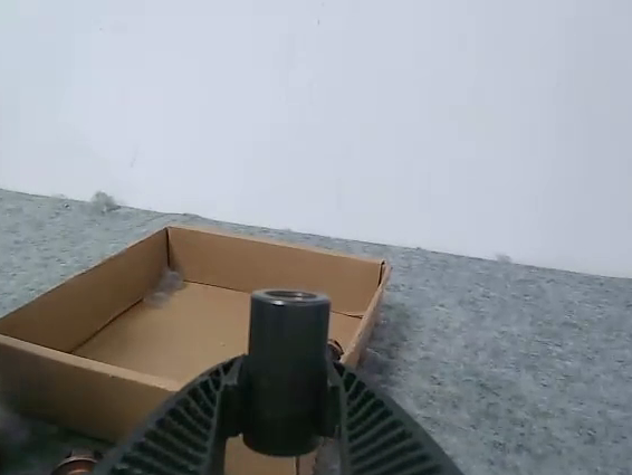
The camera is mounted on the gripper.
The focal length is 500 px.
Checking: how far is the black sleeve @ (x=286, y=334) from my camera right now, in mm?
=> Around 108 mm.
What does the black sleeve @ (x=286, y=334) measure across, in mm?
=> Around 18 mm.
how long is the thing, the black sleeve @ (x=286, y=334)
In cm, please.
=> Around 3.6 cm.
